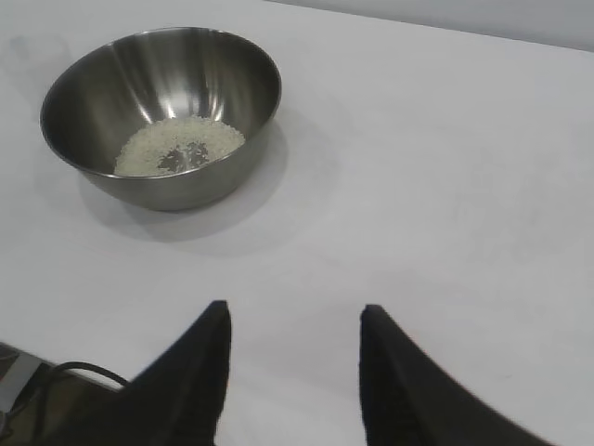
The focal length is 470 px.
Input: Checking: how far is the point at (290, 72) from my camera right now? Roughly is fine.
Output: Maybe 43 centimeters.
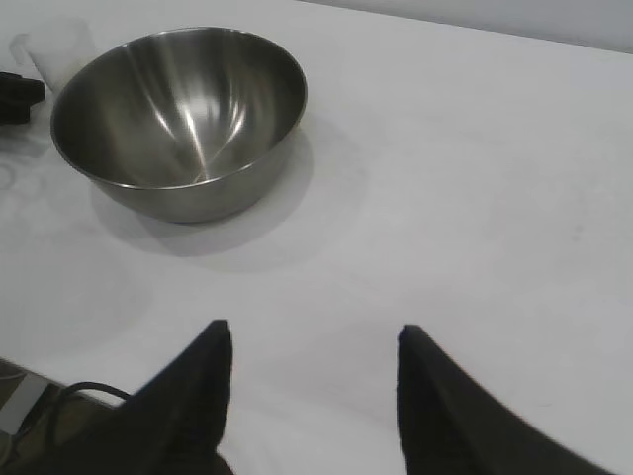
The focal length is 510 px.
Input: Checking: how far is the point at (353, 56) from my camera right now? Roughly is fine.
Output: Maybe 45 centimeters.
